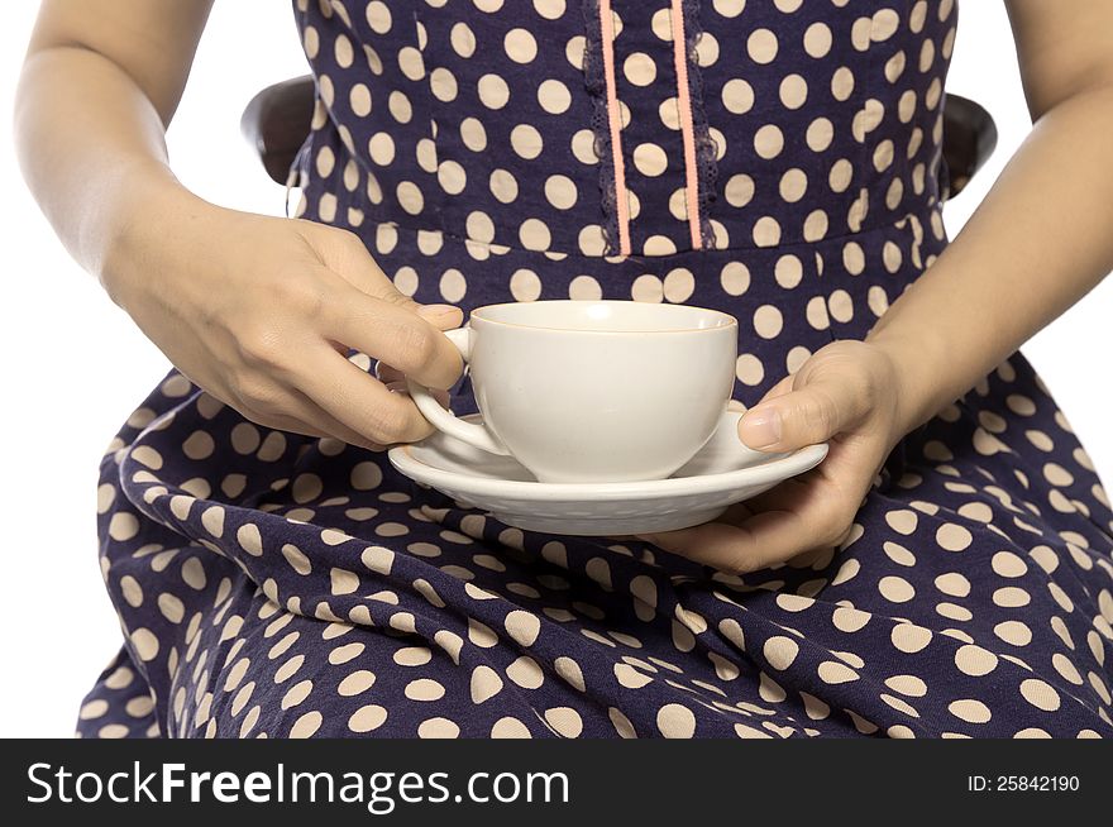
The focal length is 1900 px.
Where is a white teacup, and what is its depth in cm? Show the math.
Location: (592, 385)
Edge pixels: (410, 392), (734, 377)
Apparent size = sqrt((734 - 410)^2 + (392 - 377)^2) = 324 px
Physical size: about 11.3 cm
Distance from the camera = focal length * physical size / apparent size = 1900 * 11.3 / 324 = 66.3 cm
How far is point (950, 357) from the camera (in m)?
0.781
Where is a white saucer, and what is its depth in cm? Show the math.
Location: (602, 502)
Edge pixels: (401, 472), (826, 453)
Apparent size = sqrt((826 - 401)^2 + (472 - 453)^2) = 425 px
Physical size: about 14.4 cm
Distance from the camera = focal length * physical size / apparent size = 1900 * 14.4 / 425 = 64.4 cm
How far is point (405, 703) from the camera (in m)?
0.667
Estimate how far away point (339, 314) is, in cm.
67.1
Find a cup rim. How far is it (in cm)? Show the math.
Location: (600, 301)
Edge pixels: (471, 314), (736, 321)
Apparent size = sqrt((736 - 471)^2 + (321 - 314)^2) = 265 px
Physical size: about 9.6 cm
Distance from the camera = focal length * physical size / apparent size = 1900 * 9.6 / 265 = 68.8 cm
